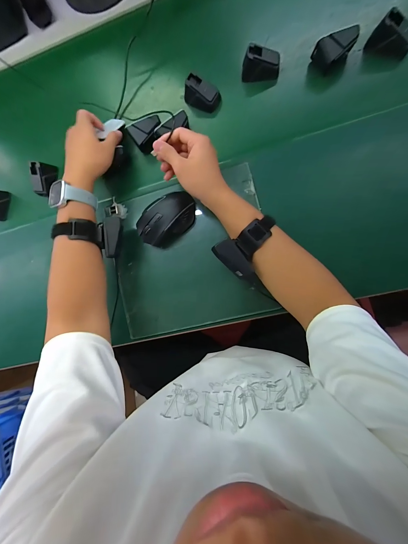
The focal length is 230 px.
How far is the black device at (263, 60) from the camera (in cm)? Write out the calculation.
Edges: (254, 43), (254, 82)
True span ≈ 7.3 cm
Span in pixels = 82 − 43 = 39 px
Depth = focal length × true span / span in pixels = 230 × 7.3 / 39 = 43.1 cm
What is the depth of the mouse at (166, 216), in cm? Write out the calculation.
Edges: (141, 240), (193, 198)
True span ≈ 12.2 cm
Span in pixels = √((193 − 141)² + (240 − 198)²) = 67 px
Depth = focal length × true span / span in pixels = 230 × 12.2 / 67 = 41.9 cm
